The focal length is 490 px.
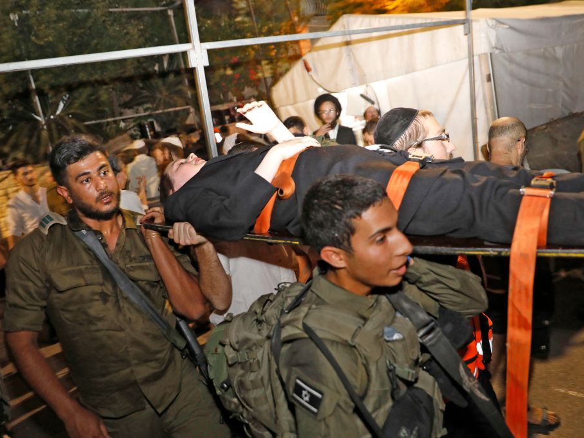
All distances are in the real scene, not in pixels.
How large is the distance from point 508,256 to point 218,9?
6297 millimetres

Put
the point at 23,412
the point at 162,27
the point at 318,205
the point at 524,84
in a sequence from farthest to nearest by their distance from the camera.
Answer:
the point at 162,27
the point at 524,84
the point at 23,412
the point at 318,205

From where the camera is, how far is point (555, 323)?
15.1 ft

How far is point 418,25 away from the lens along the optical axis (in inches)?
200

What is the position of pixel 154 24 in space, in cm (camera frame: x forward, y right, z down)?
(762, -213, -301)

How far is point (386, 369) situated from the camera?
1587mm

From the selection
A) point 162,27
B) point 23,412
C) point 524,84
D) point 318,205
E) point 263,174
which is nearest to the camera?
point 318,205

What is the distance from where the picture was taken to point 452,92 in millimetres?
6112

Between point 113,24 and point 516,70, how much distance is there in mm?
5686

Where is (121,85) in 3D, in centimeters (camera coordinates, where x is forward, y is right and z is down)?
(761, -264, -206)

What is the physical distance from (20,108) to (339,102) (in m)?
4.60

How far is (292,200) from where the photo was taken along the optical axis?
219 cm

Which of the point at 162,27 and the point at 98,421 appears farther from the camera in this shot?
the point at 162,27

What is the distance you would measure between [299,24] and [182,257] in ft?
15.2

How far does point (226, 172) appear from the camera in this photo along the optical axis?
2.42 meters

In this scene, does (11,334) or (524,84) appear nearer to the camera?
(11,334)

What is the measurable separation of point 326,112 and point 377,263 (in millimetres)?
4488

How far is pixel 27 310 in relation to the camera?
2352 millimetres

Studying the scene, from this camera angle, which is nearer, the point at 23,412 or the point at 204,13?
the point at 23,412

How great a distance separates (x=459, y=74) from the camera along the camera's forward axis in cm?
602

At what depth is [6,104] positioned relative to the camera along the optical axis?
277 inches

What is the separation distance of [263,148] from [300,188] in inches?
18.0

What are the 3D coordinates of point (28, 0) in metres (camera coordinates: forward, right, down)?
(6.70, -3.59, -2.98)
